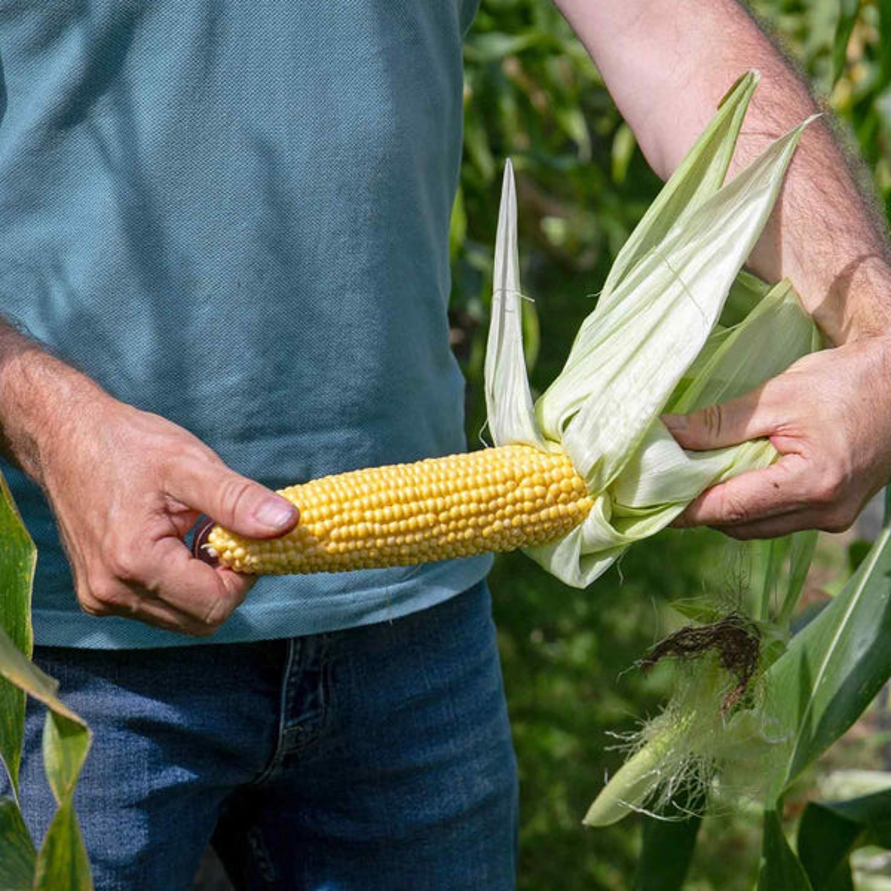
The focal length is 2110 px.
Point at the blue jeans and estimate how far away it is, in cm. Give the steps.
Position in the image: (294, 759)
Endpoints: (23, 772), (513, 755)
Size in pixels = sqrt((513 - 23)^2 + (772 - 755)^2) = 490 px
Actual size: about 28.3 cm
Depth = focal length * actual size / size in pixels = 2110 * 28.3 / 490 = 121.9 cm
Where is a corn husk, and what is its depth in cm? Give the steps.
Position in the image: (655, 349)
Endpoints: (553, 572), (753, 73)
Size in pixels = sqrt((753 - 553)^2 + (572 - 73)^2) = 538 px
Actual size: about 27.6 cm
Depth = focal length * actual size / size in pixels = 2110 * 27.6 / 538 = 108.2 cm
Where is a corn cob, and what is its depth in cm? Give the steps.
Position in the image: (418, 514)
Endpoints: (210, 550), (584, 484)
Size in pixels = sqrt((584 - 210)^2 + (550 - 484)^2) = 380 px
Actual size: about 18.4 cm
Depth = focal length * actual size / size in pixels = 2110 * 18.4 / 380 = 102.2 cm
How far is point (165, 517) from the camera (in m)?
1.00
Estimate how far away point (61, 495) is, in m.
1.03
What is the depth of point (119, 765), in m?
1.14
